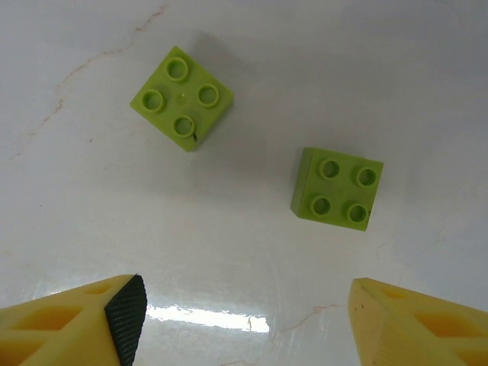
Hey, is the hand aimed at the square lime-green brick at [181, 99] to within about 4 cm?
Nope

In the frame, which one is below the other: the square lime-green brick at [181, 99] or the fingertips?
The fingertips

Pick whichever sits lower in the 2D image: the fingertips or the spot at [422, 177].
The fingertips

